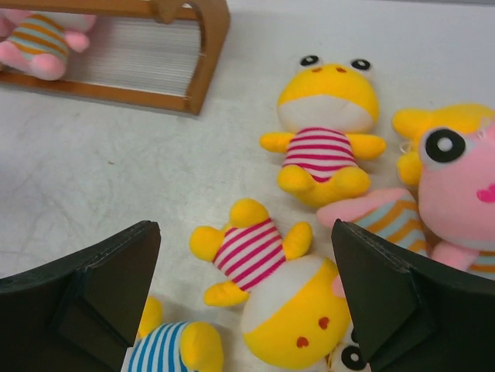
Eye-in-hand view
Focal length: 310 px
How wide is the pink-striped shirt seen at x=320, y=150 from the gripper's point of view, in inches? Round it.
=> 3
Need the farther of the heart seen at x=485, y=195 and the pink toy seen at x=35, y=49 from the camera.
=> pink toy
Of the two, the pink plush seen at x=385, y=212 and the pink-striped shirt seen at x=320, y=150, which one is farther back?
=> pink-striped shirt
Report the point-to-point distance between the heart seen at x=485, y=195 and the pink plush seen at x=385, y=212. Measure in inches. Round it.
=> 3
